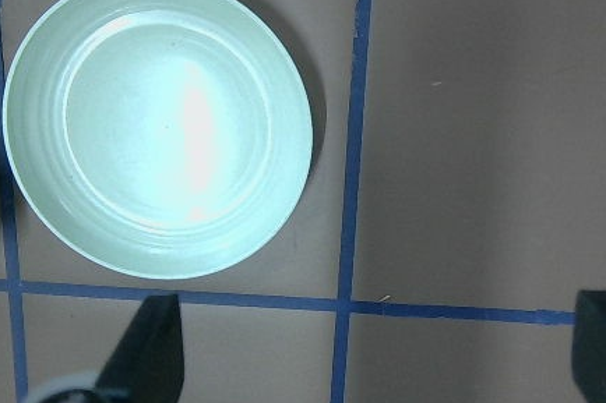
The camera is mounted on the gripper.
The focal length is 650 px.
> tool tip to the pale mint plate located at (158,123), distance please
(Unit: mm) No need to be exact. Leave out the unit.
300
